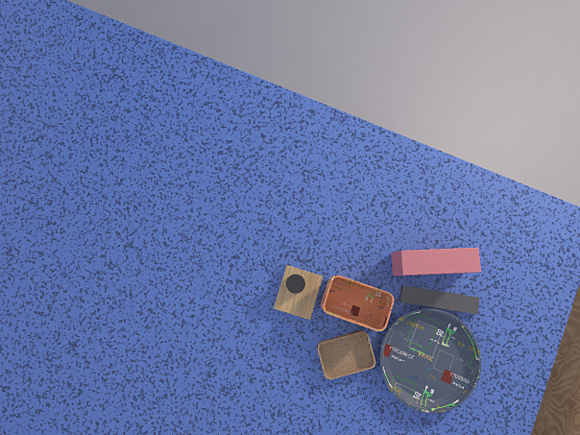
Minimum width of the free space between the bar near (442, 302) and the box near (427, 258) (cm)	1.6
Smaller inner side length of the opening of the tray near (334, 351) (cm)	5.4
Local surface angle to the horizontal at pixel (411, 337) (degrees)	0
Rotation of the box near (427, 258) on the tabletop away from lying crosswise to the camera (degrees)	2
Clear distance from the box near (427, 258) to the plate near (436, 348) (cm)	5.3
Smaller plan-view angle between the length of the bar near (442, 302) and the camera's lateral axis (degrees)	9
